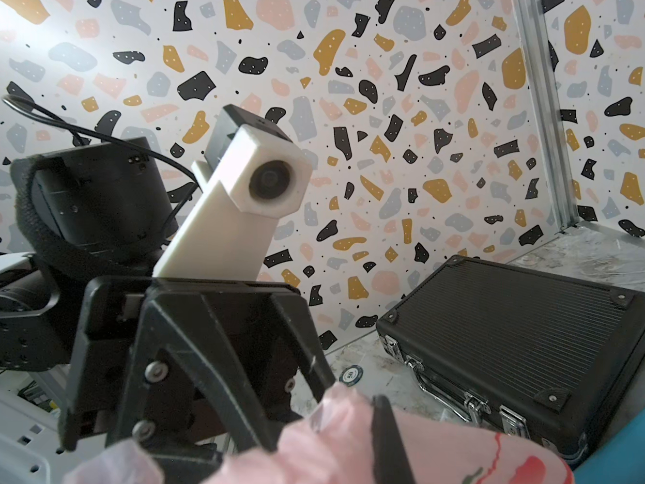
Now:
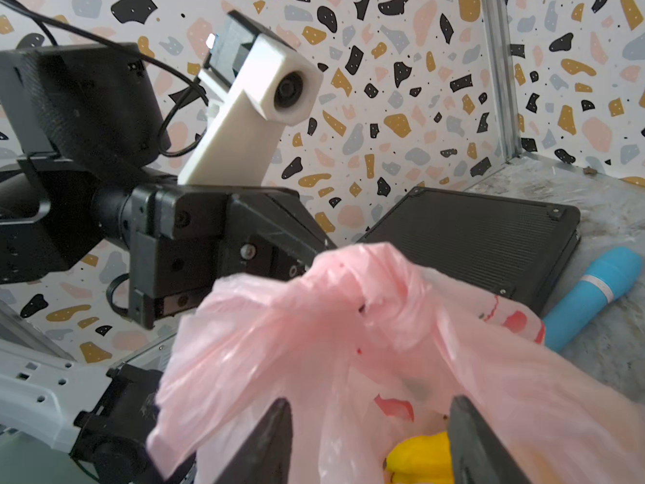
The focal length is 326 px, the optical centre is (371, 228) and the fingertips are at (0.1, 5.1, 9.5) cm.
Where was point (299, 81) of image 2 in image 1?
[284, 169]
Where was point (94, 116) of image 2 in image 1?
[92, 210]
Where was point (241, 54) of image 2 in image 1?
[225, 144]
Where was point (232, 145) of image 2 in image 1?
[209, 236]
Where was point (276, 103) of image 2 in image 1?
[253, 194]
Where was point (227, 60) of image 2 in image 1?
[215, 149]
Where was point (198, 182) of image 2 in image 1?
[170, 276]
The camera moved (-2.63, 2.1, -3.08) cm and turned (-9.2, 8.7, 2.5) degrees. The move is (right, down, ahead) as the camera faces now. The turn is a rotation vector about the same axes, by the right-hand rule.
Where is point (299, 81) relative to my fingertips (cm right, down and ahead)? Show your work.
Match in image 1: (284, 169)
Lens distortion: small
Corrected for the turn = (284, 169) rotated by (9.2, -8.7, -2.5) degrees = (219, 113)
Parallax in x = 219 - 299 = -80 px
Pixels from centre = 219 - 371 = -152 px
Depth = (focal length × move right - pixels from centre × move ahead) / parallax = (326 × (-2.63) - (-152) × (-3.08)) / (-80) = (-857.38 - 468.16) / (-80) = -1325.54 / (-80) = 16.6 cm
Right of the camera ≈ -3.6 cm
Down from the camera ≈ -7.0 cm
From the fingertips = (right, down, depth) - fingertips = (-3.6, -7.0, 16.6) - (0.1, 5.1, 9.5) = (-3.7, -12.1, 7.1) cm
Between the fingers? no
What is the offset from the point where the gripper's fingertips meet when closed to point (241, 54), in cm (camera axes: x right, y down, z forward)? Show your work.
Match in image 1: (225, 144)
Lens distortion: small
Corrected for the turn = (225, 144) rotated by (9.2, -8.7, -2.5) degrees = (144, 83)
Parallax in x = 144 - 241 = -97 px
Pixels from centre = 144 - 371 = -227 px
Depth = (focal length × move right - pixels from centre × move ahead) / parallax = (326 × (-2.63) - (-227) × (-3.08)) / (-97) = (-857.38 - 699.16) / (-97) = -1556.54 / (-97) = 16.0 cm
Right of the camera ≈ -6.4 cm
Down from the camera ≈ -8.0 cm
From the fingertips = (right, down, depth) - fingertips = (-6.4, -8.0, 16.0) - (0.1, 5.1, 9.5) = (-6.5, -13.1, 6.5) cm
Between the fingers? no
